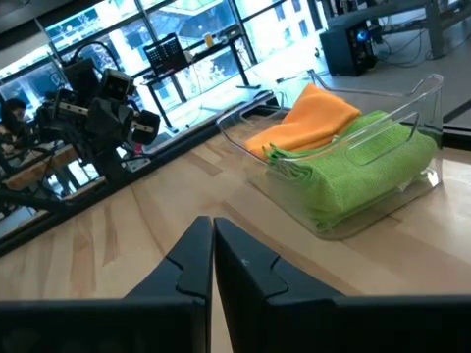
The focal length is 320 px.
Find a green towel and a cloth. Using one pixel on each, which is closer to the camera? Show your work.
Green towel: at (343, 179), depth ≈ 29.6 cm
Cloth: at (322, 114), depth ≈ 38.8 cm
Compare the depths: 29.6 < 38.8
Answer: green towel
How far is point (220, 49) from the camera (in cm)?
448.4
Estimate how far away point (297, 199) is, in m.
0.34
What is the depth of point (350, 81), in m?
3.38
